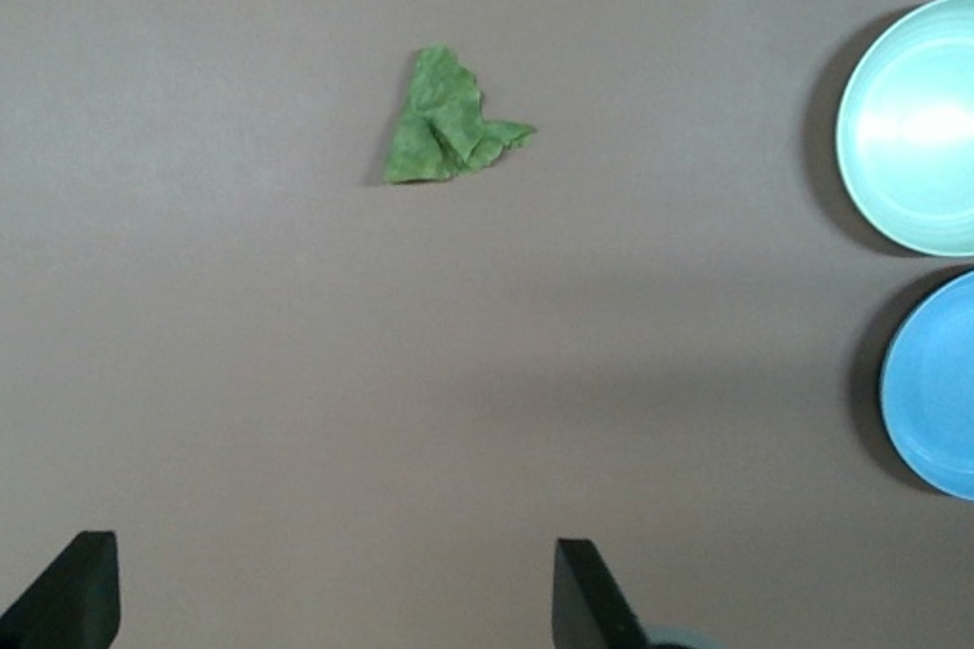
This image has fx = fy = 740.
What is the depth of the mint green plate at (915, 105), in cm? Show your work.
True size ~ 18.1 cm
Opposite edges: (912, 12), (912, 249)
Size in pixels = 249 - 12 = 237 px
Distance from the camera = focal length * true size / size in pixels = 740 * 18.1 / 237 = 56.5 cm
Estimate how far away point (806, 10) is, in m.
0.579
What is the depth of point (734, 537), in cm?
63.2
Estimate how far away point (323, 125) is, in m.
0.598
